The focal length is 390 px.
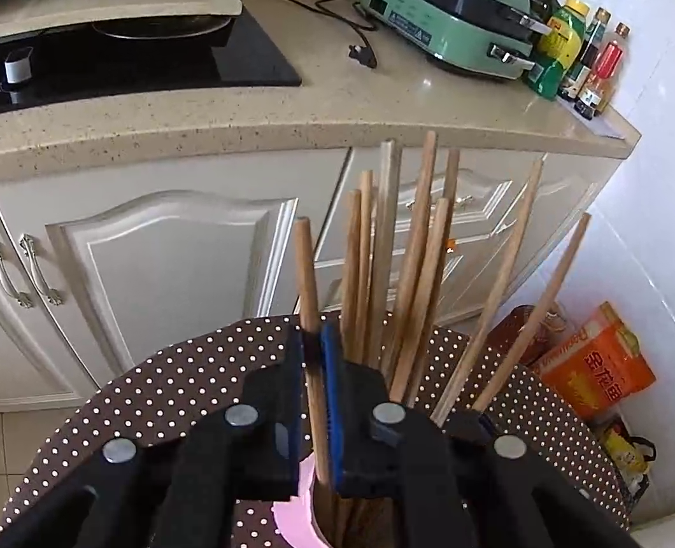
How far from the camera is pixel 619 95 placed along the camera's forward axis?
0.723 meters

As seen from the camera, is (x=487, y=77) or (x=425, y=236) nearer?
(x=425, y=236)

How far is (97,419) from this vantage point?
0.758 ft

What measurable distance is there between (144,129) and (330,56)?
0.307 metres

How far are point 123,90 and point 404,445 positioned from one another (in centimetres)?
40.4

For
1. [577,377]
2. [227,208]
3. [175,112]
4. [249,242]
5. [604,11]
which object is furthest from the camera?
[577,377]

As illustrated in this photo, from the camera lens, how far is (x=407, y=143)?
441 mm

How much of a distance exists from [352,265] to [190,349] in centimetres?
19.7

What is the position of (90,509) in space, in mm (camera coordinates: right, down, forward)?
(-43, 45, 51)

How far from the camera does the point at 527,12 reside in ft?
1.667

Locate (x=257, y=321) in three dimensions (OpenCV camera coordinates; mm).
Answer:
(-66, 40, 320)

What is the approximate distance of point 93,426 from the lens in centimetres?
22.7

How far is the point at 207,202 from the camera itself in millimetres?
411

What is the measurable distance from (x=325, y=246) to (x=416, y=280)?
42.3cm

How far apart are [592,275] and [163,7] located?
111.7cm

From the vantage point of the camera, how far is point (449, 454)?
7.1cm

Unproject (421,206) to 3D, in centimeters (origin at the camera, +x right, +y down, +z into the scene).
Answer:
(3.3, -2.6, 14.7)

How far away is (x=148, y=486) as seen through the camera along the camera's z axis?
63 millimetres

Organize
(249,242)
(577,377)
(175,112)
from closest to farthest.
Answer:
(175,112) < (249,242) < (577,377)

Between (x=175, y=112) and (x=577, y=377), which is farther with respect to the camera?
(x=577, y=377)

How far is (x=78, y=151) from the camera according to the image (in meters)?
0.278

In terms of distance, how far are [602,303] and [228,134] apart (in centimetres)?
100.9

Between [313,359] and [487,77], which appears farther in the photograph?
[487,77]
